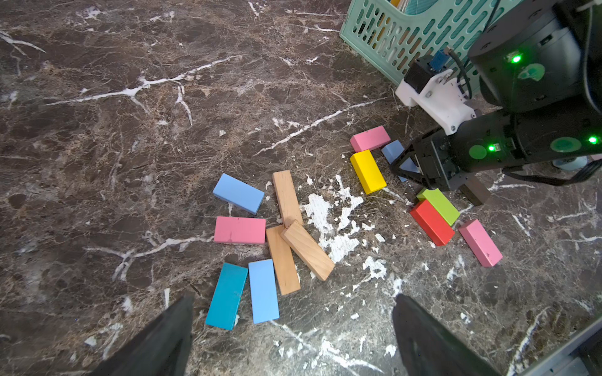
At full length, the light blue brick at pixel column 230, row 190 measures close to 0.061 m.
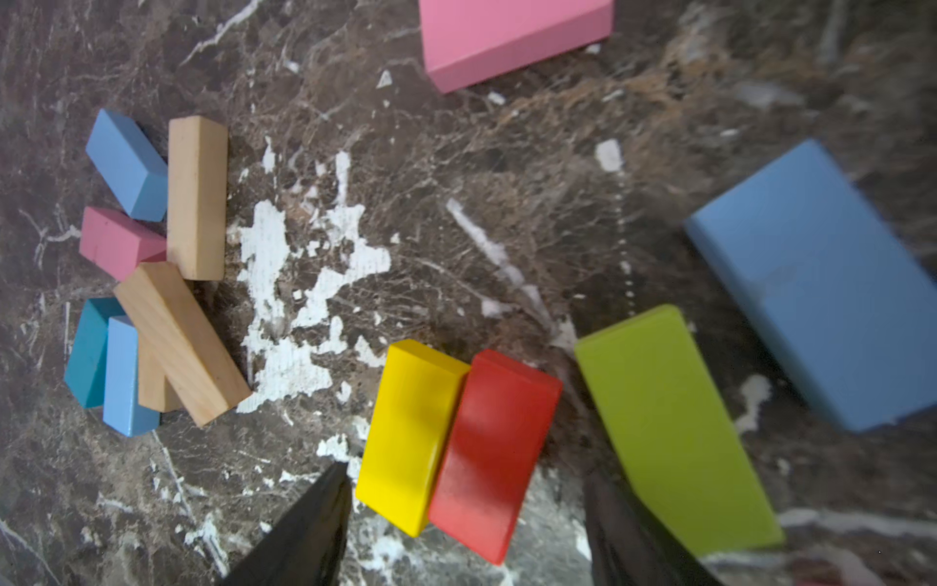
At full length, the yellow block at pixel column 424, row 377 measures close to 0.062 m.
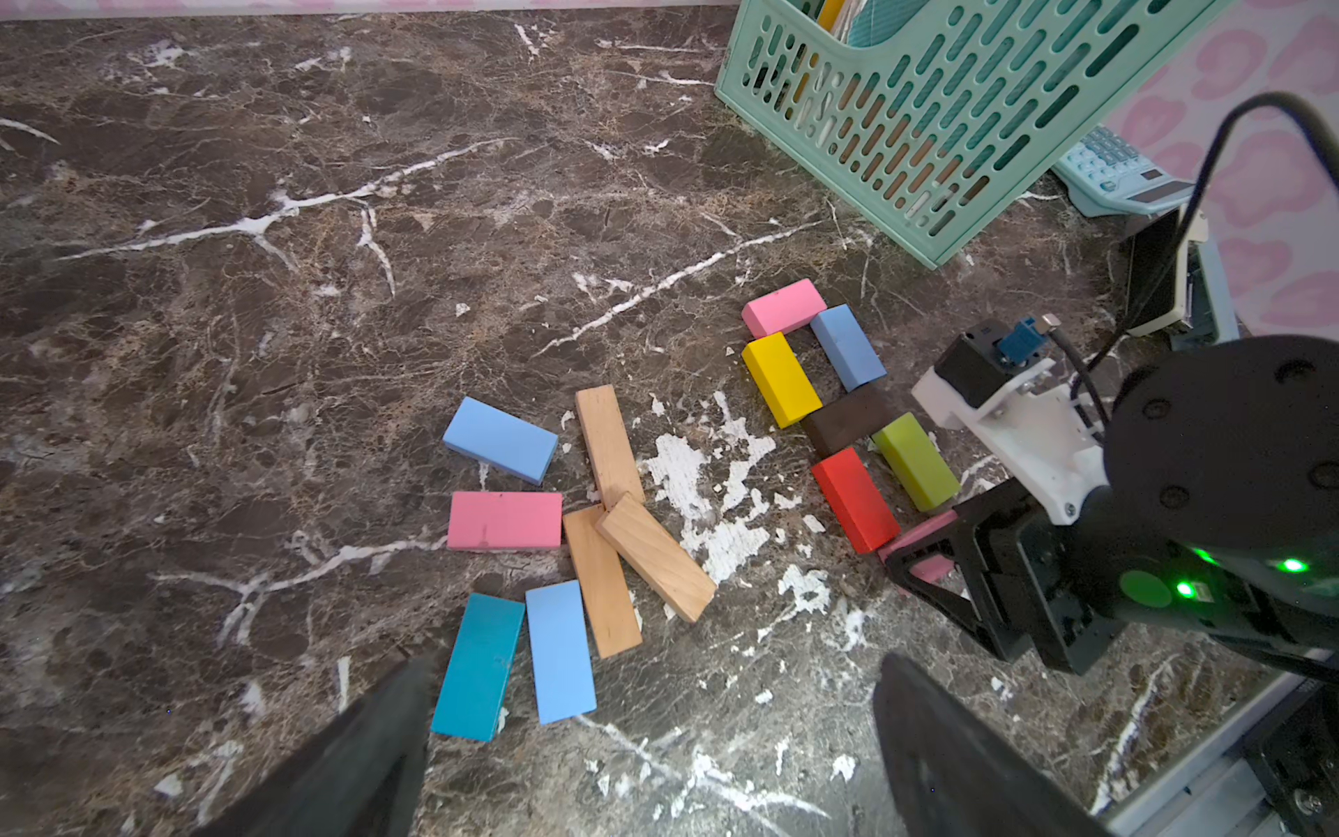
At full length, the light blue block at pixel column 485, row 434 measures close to 0.062 m.
